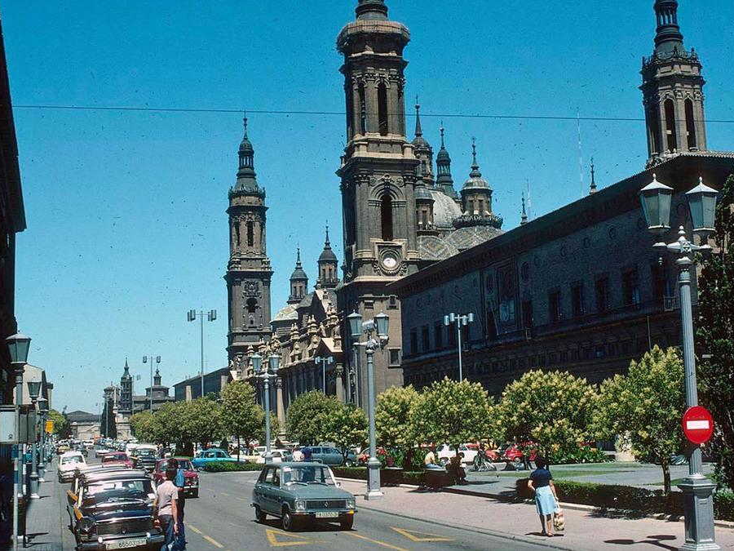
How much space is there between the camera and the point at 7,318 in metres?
69.5

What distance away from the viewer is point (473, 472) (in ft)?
171

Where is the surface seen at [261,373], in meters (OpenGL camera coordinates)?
(-5.65, -5.24, -52.53)

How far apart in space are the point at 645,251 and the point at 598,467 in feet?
47.2

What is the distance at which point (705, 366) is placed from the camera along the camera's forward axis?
23459 millimetres

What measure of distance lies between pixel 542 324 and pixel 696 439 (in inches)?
2061

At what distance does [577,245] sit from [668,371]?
3916cm

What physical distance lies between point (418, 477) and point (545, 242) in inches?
1243

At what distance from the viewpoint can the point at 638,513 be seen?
25502mm

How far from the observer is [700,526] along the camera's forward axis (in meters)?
17.0

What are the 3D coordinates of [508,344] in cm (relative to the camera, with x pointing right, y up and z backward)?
(1066, -522, -7364)

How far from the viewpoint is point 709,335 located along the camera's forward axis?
925 inches

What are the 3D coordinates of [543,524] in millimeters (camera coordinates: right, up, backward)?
(4015, -5654, -22223)

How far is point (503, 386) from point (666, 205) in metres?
57.1

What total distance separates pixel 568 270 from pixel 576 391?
3208 cm

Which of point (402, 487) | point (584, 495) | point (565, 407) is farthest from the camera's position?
point (402, 487)

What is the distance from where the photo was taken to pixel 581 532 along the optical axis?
22728 mm

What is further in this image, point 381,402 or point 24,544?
point 381,402

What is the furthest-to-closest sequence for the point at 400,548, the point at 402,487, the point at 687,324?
the point at 402,487, the point at 400,548, the point at 687,324

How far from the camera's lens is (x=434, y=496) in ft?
118

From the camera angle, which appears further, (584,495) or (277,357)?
(277,357)

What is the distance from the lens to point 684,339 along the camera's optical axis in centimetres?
1783

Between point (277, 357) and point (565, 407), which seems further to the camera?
point (277, 357)
